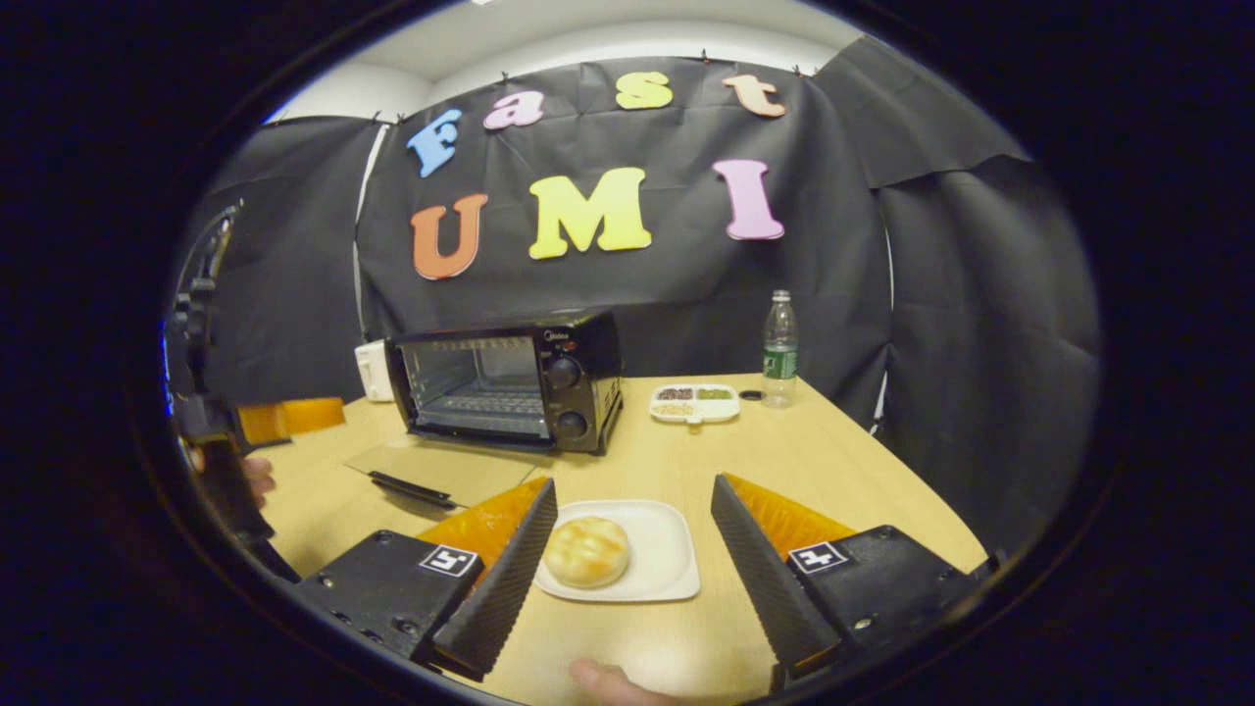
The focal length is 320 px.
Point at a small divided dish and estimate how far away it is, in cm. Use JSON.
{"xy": [697, 402], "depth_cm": 54.0}
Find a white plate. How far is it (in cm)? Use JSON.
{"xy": [667, 569], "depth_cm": 20.2}
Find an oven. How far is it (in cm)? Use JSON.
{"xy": [509, 383], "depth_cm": 63.3}
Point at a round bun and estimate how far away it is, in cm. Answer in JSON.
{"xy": [587, 550], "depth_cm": 19.3}
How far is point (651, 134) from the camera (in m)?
0.735
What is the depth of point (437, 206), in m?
0.822
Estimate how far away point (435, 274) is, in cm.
86.5
